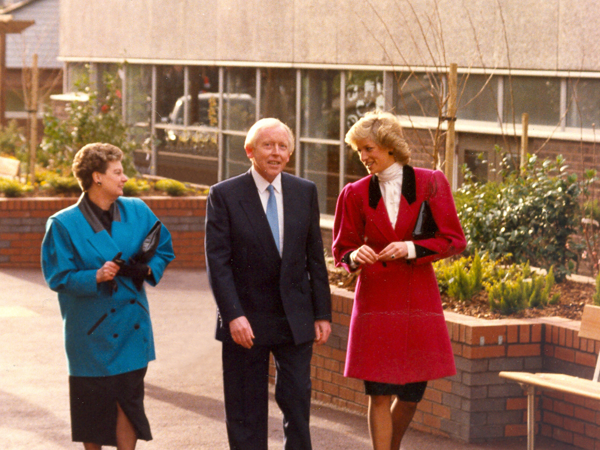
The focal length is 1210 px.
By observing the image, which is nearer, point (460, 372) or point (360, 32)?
point (460, 372)

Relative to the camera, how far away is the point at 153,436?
281 inches

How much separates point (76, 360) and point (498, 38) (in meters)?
9.32

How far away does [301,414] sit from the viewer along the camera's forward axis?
5.66 meters

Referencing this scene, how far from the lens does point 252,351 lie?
18.5ft

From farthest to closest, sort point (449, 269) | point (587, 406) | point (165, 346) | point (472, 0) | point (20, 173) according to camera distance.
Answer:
point (20, 173) → point (472, 0) → point (165, 346) → point (449, 269) → point (587, 406)

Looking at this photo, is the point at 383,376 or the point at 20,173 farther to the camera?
the point at 20,173

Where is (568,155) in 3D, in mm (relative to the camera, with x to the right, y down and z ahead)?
(2900, -747, 13028)

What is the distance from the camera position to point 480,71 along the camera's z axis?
1422cm

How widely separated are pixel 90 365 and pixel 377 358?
1.35 metres

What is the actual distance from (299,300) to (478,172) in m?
8.95

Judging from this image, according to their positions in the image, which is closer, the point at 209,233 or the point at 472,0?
the point at 209,233

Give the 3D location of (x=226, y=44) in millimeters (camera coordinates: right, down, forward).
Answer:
(-1147, -2833, 18888)

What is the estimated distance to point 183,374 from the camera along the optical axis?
9.02 m

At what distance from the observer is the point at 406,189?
576cm

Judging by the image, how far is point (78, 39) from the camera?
2306 cm

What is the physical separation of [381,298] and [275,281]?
21.0 inches

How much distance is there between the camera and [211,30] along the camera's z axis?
1923 cm

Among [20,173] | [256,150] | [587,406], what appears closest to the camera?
[256,150]

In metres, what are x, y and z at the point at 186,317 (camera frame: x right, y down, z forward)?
(-1.08, 0.88, 11.54)

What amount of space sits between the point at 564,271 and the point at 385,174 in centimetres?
333

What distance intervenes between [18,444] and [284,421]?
1969 mm

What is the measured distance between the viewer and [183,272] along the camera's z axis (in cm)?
1466
